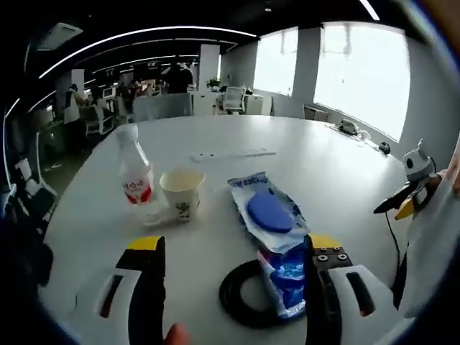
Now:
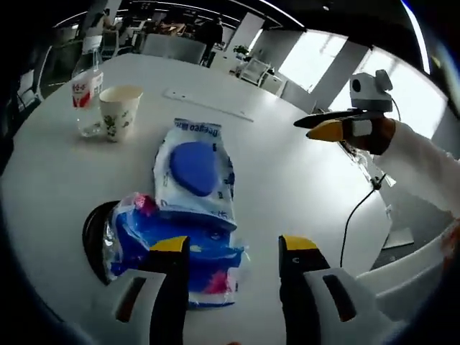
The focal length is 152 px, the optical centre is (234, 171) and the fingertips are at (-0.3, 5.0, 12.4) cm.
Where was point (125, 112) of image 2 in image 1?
[197, 194]
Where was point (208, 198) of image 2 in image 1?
[292, 231]
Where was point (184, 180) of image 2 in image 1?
[272, 227]
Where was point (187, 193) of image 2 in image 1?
[280, 234]
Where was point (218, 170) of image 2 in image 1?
[285, 208]
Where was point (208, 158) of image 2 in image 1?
[273, 202]
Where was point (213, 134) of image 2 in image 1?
[264, 181]
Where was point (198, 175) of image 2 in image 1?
[277, 218]
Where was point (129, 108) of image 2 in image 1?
[197, 190]
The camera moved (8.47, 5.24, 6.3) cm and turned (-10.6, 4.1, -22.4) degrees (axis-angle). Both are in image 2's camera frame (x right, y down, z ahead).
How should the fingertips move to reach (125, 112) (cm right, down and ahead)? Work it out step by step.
Match in image 1: (197, 194)
Lens distortion: too large to triangulate
Depth by eye ≈ 16.9 cm
Right of the camera ≈ -16.0 cm
Down from the camera ≈ -8.6 cm
From the fingertips = (right, down, depth) − fingertips = (-16.0, -8.6, 16.9) − (-0.3, 5.0, 12.4) = (-15.7, -13.6, 4.5) cm
If I closed now, would that point be between the fingertips? no
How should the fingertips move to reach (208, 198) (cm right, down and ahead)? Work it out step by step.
Match in image 1: (292, 231)
Lens distortion: too large to triangulate
Depth by eye ≈ 20.8 cm
Right of the camera ≈ -3.7 cm
Down from the camera ≈ 3.8 cm
From the fingertips = (right, down, depth) − fingertips = (-3.7, 3.8, 20.8) − (-0.3, 5.0, 12.4) = (-3.4, -1.2, 8.4) cm
If I closed now, would that point be between the fingertips? no
